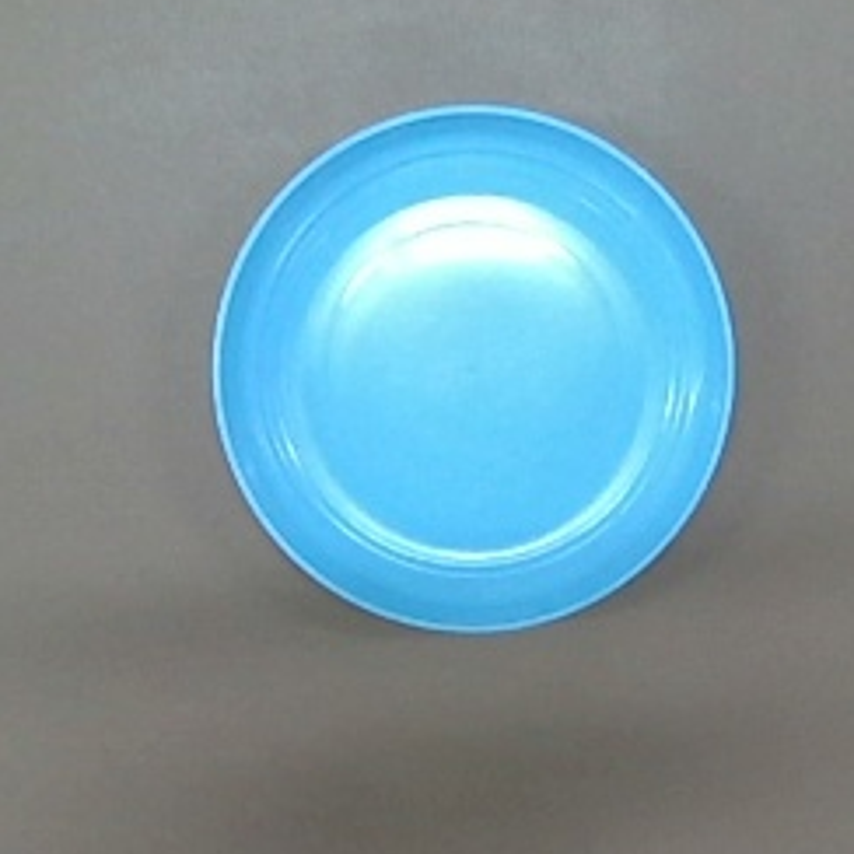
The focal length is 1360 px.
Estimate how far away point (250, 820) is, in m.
0.581
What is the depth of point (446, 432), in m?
0.538
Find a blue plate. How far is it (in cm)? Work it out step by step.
Pixel: (477, 355)
Edges: (288, 554), (657, 185)
Apparent size = sqrt((657 - 288)^2 + (554 - 185)^2) = 522 px
Physical size ≈ 19.8 cm
Distance from the camera = focal length * physical size / apparent size = 1360 * 19.8 / 522 = 51.6 cm
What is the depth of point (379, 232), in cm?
52.0
